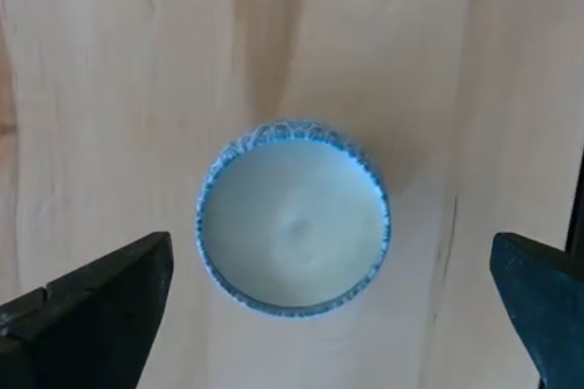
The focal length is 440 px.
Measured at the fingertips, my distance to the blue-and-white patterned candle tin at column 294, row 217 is 30 millimetres.
